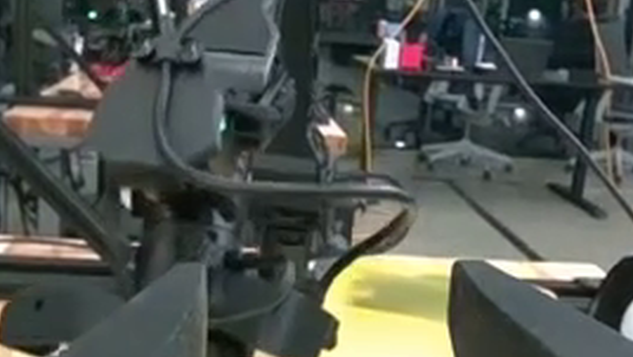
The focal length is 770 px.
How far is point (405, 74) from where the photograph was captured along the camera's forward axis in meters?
4.04

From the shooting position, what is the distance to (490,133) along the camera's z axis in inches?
178.03

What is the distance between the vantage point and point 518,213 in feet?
12.37

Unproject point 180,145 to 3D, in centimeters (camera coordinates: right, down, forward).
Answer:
(-6.4, -1.6, 35.5)

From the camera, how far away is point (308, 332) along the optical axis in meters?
0.38

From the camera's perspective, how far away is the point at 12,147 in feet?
2.20

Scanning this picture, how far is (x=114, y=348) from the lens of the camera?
0.248ft

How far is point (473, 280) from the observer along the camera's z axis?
101 millimetres

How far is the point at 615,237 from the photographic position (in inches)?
137.49

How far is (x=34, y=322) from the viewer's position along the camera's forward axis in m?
0.33

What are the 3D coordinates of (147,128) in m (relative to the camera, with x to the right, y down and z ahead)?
(-0.079, -0.023, 0.353)

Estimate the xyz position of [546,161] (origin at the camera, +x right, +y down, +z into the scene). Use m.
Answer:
(1.338, -0.099, 4.583)
